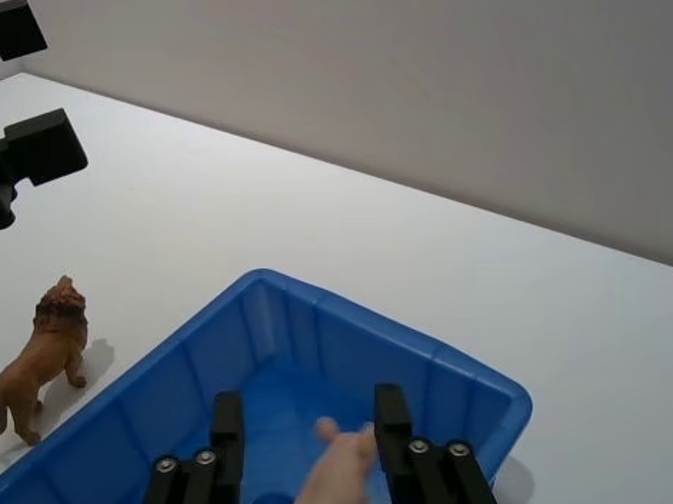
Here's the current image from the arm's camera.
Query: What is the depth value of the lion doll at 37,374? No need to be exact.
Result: approximately 33 centimetres
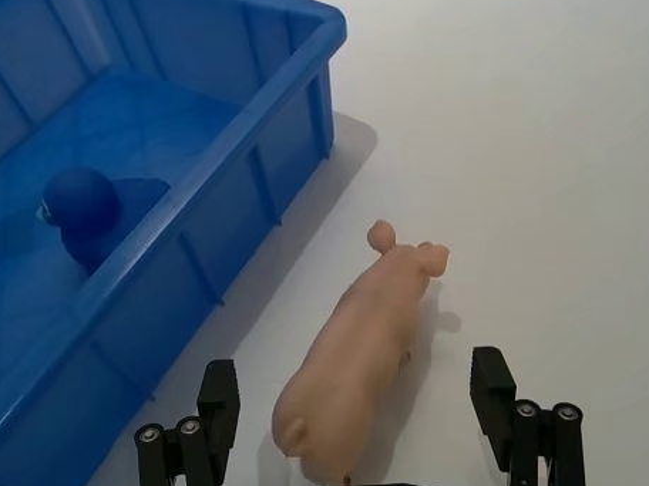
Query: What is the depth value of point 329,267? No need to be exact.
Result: approximately 25 centimetres
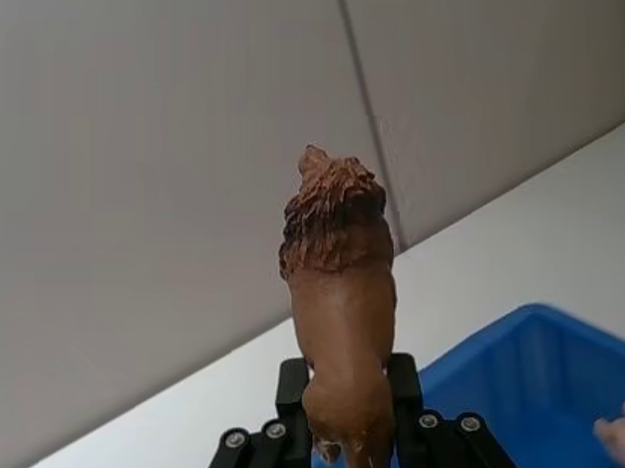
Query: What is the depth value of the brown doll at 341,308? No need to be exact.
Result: approximately 17 centimetres
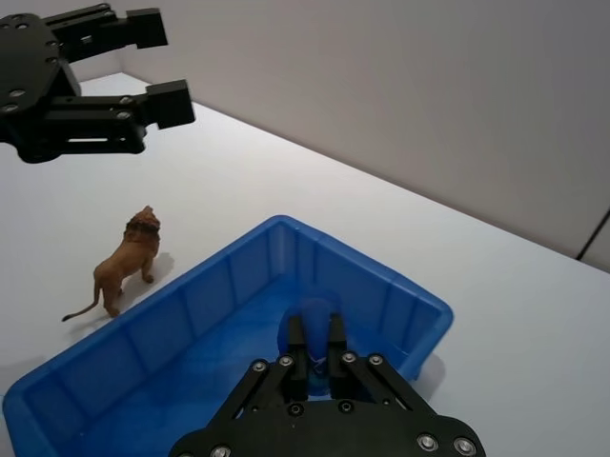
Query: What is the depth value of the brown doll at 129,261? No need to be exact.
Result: approximately 35 centimetres
